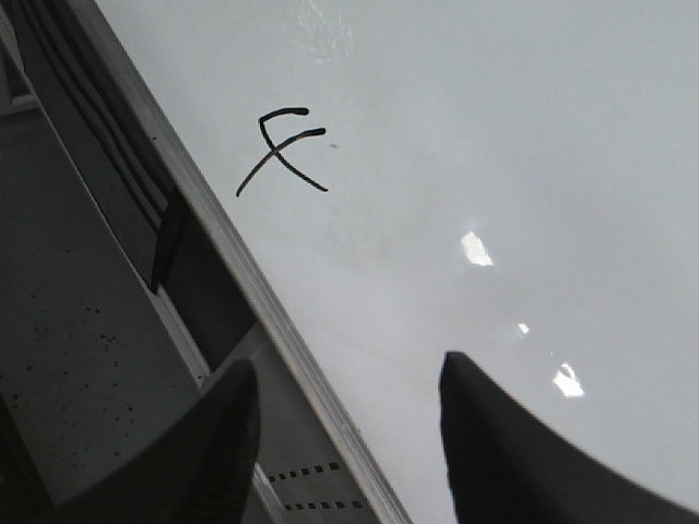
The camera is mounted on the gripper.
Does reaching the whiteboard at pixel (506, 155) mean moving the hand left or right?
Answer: right
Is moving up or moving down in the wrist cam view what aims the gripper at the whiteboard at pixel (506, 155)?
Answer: up
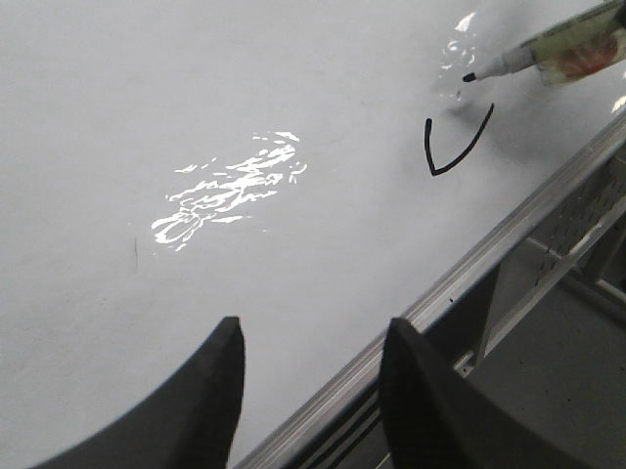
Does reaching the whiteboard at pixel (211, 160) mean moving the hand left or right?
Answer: left
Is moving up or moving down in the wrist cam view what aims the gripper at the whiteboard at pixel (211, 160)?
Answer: up
